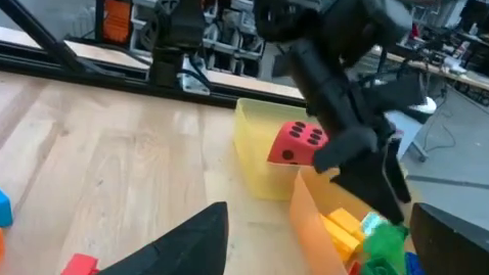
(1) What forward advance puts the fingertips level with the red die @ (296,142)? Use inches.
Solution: 13.5 inches
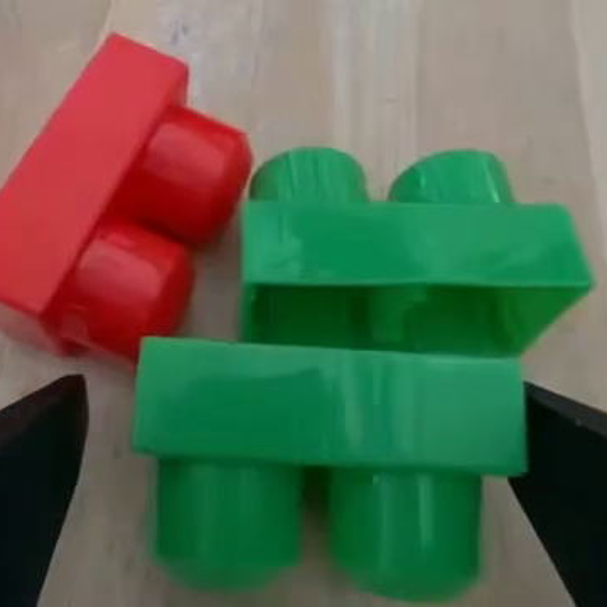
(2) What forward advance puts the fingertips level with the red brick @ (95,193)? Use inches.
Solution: 0.2 inches
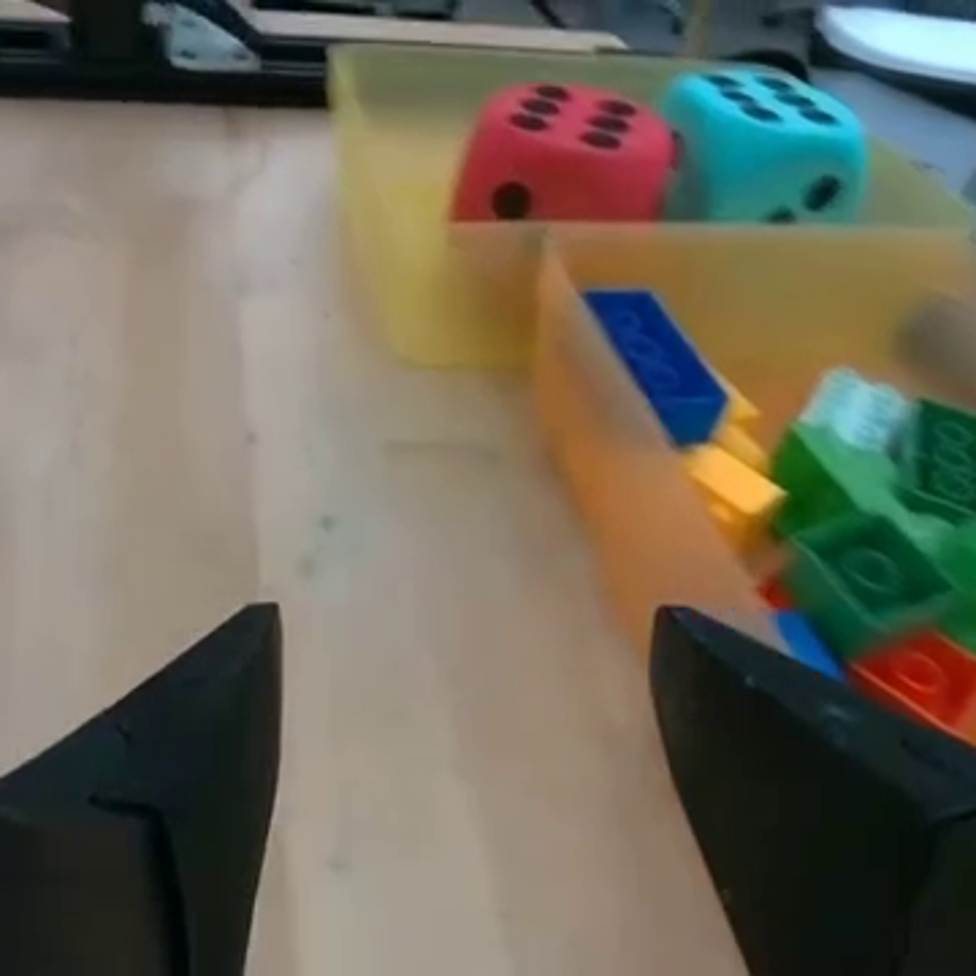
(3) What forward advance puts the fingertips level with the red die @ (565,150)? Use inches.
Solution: 10.2 inches
